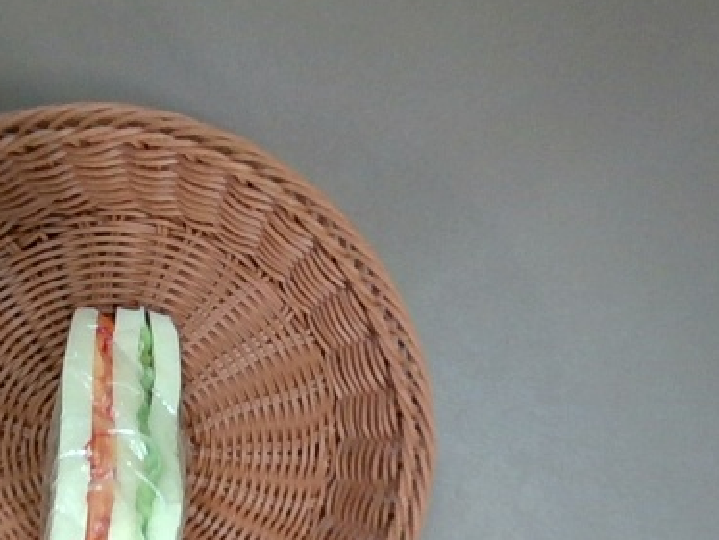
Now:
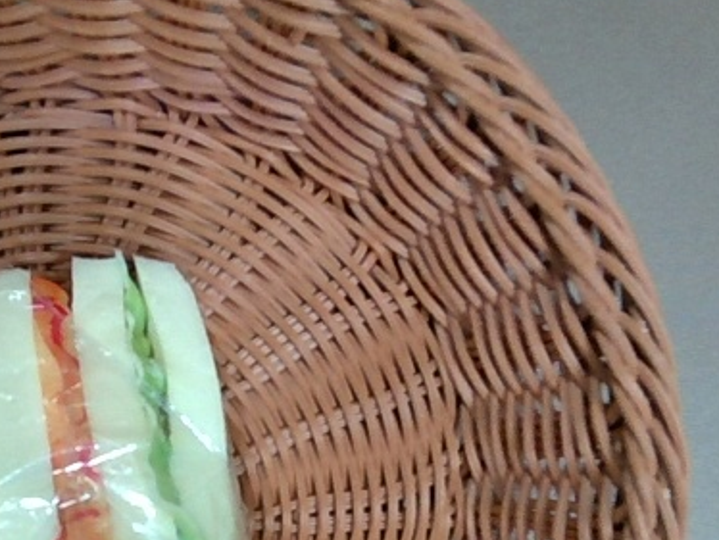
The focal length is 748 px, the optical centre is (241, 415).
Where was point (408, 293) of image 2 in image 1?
[310, 334]
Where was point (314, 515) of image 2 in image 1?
[249, 453]
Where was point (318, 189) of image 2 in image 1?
[264, 275]
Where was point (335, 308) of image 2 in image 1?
[269, 340]
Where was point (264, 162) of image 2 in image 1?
[236, 258]
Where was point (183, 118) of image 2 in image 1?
[194, 231]
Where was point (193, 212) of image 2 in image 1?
[195, 282]
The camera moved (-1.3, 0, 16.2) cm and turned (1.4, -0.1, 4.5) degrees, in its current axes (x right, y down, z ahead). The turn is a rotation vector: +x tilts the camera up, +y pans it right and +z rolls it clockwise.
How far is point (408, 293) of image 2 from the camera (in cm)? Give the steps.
Match in image 1: (310, 334)
Lens distortion: small
With the camera's turn undone = (310, 334) rotated by (-1.4, 0.1, -4.5) degrees = (305, 347)
Parallax in x = 305 - 408 = -103 px
Pixels from centre = 305 - 241 = 64 px
Depth = (focal length * move right - pixels from centre * move ahead) / parallax = (748 * (-1.3) - 64 * 16.2) / (-103) = (-972.4 - 1036.8) / (-103) = -2009.2 / (-103) = 19.5 cm
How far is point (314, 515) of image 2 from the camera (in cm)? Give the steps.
Match in image 1: (249, 453)
Lens distortion: small
With the camera's turn undone = (249, 453) rotated by (-1.4, 0.1, -4.5) degrees = (254, 471)
Parallax in x = 254 - 314 = -60 px
Pixels from centre = 254 - 241 = 13 px
Depth = (focal length * move right - pixels from centre * move ahead) / parallax = (748 * (-1.3) - 13 * 16.2) / (-60) = (-972.4 - 210.6) / (-60) = -1183 / (-60) = 19.7 cm
